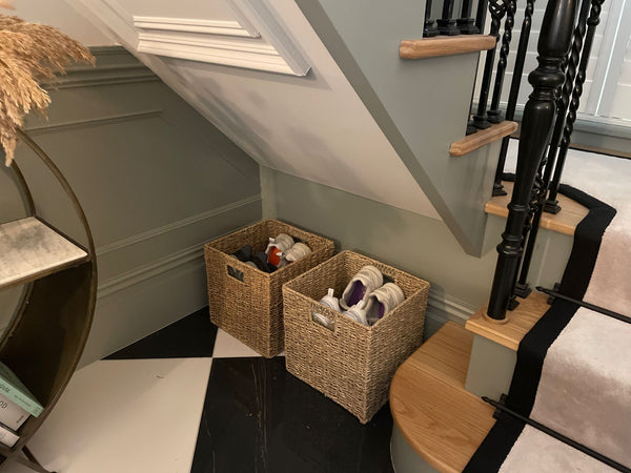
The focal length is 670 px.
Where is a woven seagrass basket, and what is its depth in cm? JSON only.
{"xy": [348, 340], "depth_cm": 152.2}
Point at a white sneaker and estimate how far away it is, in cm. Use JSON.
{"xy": [361, 286], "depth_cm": 170.1}
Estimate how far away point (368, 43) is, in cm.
110.2
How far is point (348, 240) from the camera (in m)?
1.873
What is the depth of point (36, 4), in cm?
147.1
